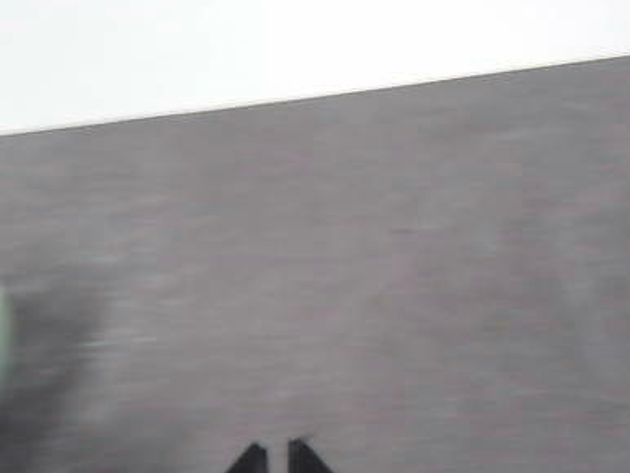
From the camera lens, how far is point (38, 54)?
0.681 metres

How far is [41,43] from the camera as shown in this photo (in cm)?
67.7

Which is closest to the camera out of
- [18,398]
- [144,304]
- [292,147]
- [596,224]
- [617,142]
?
[18,398]

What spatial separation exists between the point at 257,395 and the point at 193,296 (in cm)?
10.1

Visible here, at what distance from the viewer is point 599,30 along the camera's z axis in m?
0.709

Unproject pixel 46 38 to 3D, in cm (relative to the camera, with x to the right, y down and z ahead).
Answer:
(-24.4, -18.0, 67.5)

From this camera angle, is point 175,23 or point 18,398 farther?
point 175,23

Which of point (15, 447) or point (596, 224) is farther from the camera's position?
point (596, 224)

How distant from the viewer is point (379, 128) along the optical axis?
0.625 metres

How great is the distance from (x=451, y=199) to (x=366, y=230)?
6.7 cm

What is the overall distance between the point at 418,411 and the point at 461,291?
0.099 m

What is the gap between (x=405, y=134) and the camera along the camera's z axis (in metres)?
0.607

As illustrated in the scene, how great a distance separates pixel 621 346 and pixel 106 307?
10.51 inches

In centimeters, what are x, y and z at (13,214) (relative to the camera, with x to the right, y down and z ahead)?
(-22.4, -1.7, 54.0)

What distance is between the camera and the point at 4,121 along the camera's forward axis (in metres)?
0.705

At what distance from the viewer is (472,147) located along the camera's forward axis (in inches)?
22.38

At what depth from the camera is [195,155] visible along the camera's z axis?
0.612 metres

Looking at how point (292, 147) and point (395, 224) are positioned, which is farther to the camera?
point (292, 147)

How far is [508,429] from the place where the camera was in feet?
0.989

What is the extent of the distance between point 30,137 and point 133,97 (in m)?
0.105

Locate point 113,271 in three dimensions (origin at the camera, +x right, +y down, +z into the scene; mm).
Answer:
(-125, 22, 449)

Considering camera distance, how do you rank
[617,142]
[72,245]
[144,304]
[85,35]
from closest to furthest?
[144,304]
[72,245]
[617,142]
[85,35]

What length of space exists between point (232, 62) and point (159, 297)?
342 mm
